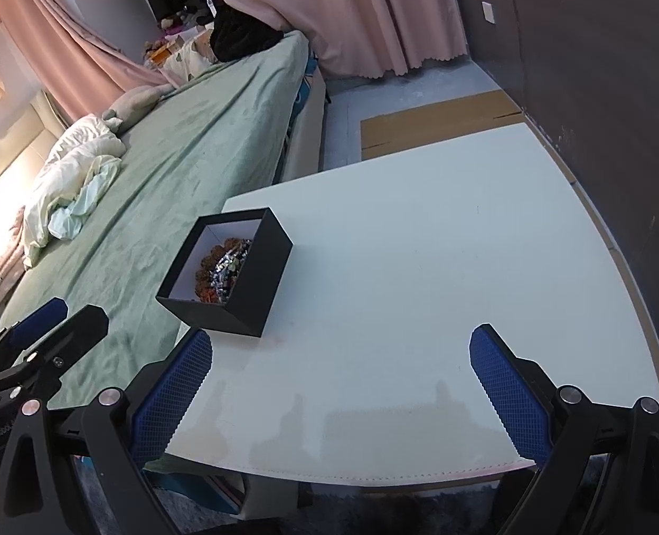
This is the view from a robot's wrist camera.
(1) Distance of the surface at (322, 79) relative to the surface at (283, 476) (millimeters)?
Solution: 1715 millimeters
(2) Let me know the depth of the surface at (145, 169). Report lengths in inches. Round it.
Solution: 32 inches
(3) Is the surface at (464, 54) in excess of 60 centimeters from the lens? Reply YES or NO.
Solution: YES
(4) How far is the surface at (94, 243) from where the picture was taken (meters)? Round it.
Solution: 0.61 meters
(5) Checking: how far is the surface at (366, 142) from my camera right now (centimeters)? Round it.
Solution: 127 centimeters
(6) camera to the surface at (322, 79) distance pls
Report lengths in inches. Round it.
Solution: 59 inches
